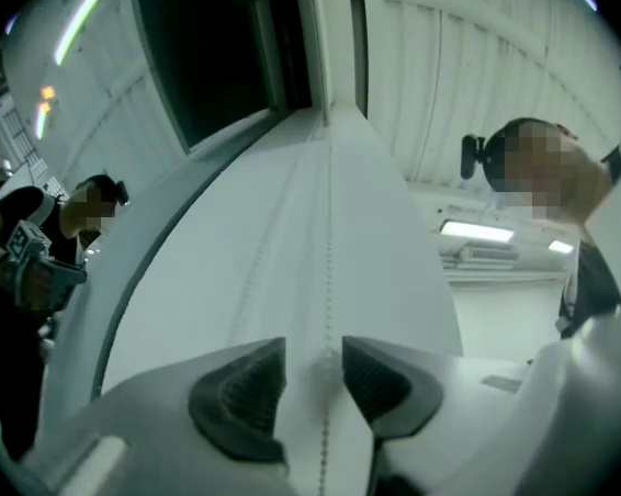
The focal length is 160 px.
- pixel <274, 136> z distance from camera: 41.2 centimeters
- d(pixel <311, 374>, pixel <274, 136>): 51.9 centimeters
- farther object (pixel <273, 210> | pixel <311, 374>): pixel <273, 210>
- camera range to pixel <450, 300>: 10.7 centimeters
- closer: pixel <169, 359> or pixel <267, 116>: pixel <169, 359>
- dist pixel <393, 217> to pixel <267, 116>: 90.4 centimeters
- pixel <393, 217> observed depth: 16.7 centimeters
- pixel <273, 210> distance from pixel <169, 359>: 19.4 centimeters
